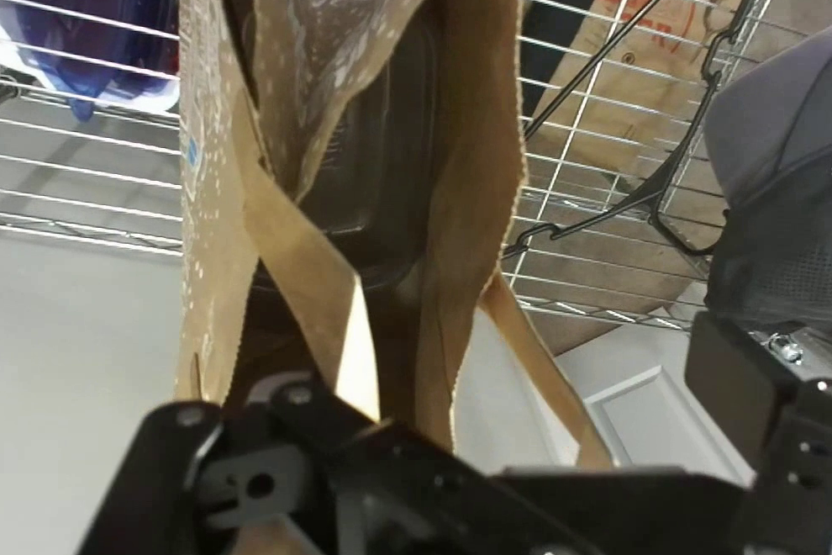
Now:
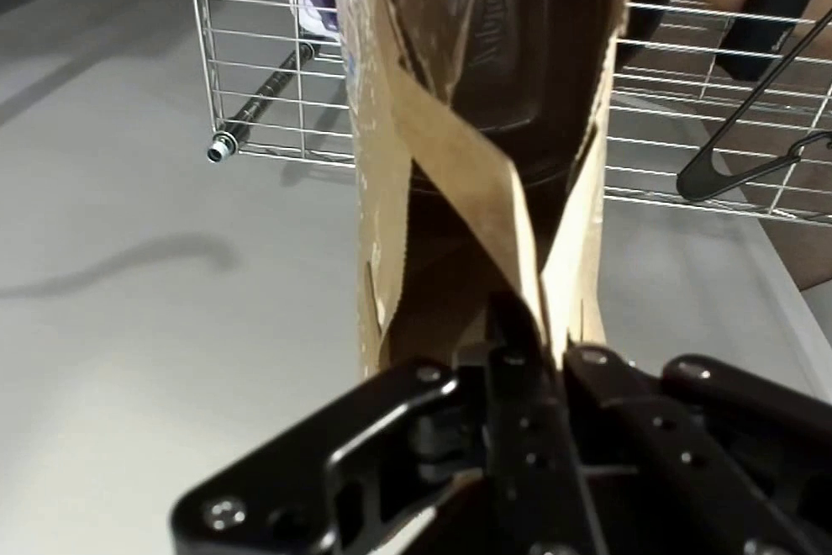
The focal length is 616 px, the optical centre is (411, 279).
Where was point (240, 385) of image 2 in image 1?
out of view
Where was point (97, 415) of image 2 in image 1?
out of view
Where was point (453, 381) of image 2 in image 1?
moved
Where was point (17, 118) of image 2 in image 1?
out of view
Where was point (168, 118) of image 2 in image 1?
out of view
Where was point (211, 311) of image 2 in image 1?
out of view
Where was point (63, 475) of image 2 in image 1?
out of view
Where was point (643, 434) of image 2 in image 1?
on the gripper
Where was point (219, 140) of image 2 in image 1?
out of view
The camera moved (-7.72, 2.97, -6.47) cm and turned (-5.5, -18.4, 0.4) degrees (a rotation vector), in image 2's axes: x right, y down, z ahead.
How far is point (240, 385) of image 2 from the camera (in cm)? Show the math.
Same point in image 1: out of view, so can't triangulate
Depth by eye ≈ 58.2 cm
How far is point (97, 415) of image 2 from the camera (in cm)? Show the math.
Same point in image 1: out of view, so can't triangulate
Depth by eye ≈ 52.4 cm
